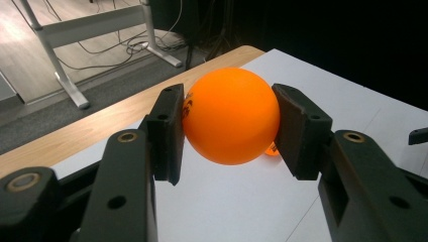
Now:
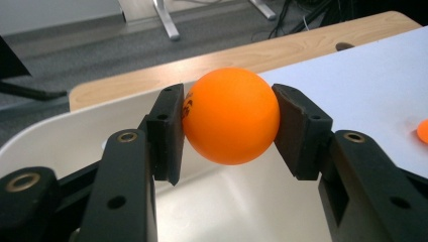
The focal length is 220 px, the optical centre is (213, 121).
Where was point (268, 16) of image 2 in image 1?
[174, 64]
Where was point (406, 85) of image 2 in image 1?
hidden
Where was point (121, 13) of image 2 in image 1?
[16, 96]
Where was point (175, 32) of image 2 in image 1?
[83, 101]
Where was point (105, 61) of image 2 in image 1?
[0, 151]
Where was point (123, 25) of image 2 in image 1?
[21, 107]
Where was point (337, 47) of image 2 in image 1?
hidden
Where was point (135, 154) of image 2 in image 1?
on the gripper
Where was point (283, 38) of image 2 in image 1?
[147, 90]
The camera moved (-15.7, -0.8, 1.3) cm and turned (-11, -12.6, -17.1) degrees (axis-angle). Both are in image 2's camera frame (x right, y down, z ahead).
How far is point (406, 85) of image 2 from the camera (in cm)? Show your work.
Match in image 1: hidden, so can't triangulate
Depth ≈ 39.1 cm
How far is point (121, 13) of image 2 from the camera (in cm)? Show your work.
Match in image 1: (16, 96)
Lens distortion: small
Without the rotation = (16, 96) rotated by (11, 12.6, 17.1) degrees = (100, 13)
Disparity in x = 100 − 121 = -21 px
Pixels from centre = 100 − 213 = -113 px
Depth = (focal length × move right − pixels from centre × move ahead) / disparity = (220 × (-15.7) − (-113) × 1.3) / (-21) = (-3454 − (-146.9)) / (-21) = -3307.1 / (-21) = 157.5 cm
